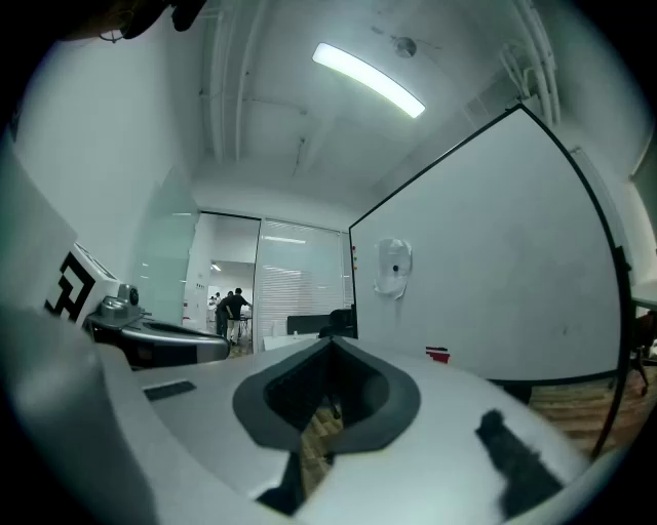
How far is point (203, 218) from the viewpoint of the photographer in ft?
5.990

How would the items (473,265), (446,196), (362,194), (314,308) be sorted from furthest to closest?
(362,194), (314,308), (446,196), (473,265)

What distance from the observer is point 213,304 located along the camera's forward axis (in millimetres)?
2627

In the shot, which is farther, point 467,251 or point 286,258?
point 286,258

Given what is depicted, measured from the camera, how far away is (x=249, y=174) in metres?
2.176

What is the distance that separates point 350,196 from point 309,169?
3.169ft

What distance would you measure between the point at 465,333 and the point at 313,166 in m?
3.161

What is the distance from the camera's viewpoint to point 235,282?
2.689 m

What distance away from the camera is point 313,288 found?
7.219ft

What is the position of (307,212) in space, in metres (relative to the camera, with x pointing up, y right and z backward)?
(0.810, -0.381, -2.464)

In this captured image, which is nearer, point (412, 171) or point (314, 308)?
point (314, 308)

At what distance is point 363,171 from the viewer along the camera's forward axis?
112.15 inches

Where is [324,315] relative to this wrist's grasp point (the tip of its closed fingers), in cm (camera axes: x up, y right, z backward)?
(-70.2, -7.4, -200.7)

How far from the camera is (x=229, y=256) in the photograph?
238.1 cm

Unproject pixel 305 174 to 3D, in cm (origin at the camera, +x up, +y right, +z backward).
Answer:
(162.5, -47.0, -264.2)

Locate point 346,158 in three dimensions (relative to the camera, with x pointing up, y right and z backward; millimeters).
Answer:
(1916, 292, -2542)

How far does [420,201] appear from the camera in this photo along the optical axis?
2.068 feet

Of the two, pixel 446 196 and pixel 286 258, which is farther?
pixel 286 258

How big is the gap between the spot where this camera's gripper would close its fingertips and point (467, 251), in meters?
0.599

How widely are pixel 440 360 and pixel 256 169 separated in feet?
10.253

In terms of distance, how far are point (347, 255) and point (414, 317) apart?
202.7 cm

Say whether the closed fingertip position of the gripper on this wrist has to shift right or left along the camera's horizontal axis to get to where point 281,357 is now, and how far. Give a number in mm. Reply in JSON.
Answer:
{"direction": "left", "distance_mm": 20}

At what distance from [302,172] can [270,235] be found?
1404 mm

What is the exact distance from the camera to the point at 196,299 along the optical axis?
80.56 inches

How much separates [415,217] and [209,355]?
797mm

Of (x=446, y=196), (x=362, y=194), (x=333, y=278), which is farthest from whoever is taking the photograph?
(x=362, y=194)

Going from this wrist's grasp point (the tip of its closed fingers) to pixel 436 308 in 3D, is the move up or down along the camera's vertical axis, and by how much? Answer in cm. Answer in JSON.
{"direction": "down", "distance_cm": 12.8}
